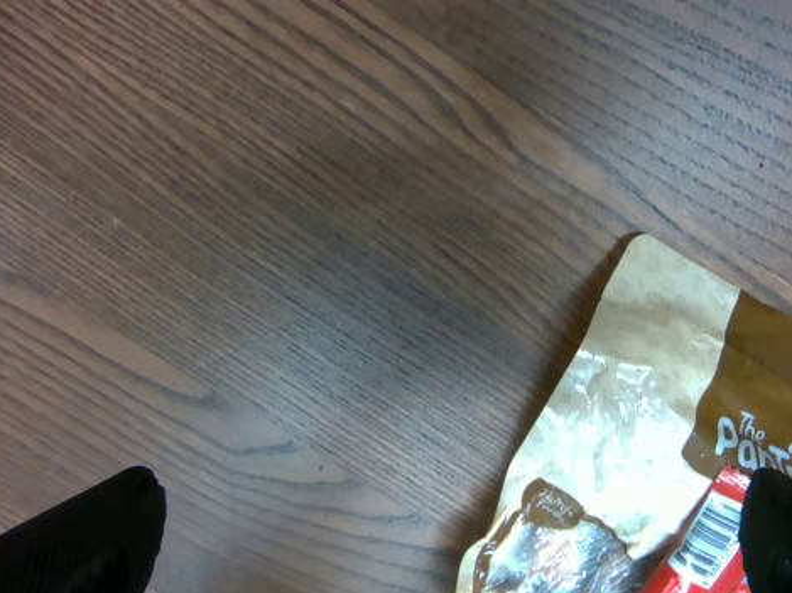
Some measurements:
In which horizontal direction must the packet at [706, 386] be translated to be centred in the frame?
=> left
Gripper stays still; the red-and-white pack at [699, 580] moves. Left or right in the image to align?
=> left
The packet at [706, 386] is the goal: which vertical direction on screen gets the red-and-white pack at [699, 580] there?
=> up
